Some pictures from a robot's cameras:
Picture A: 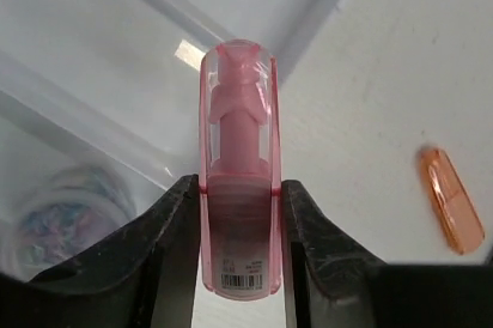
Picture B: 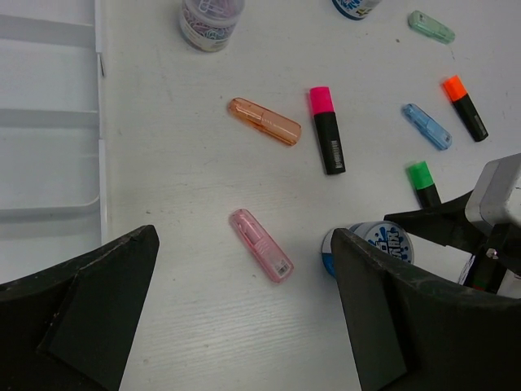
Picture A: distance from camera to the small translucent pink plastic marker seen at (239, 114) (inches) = 5.1
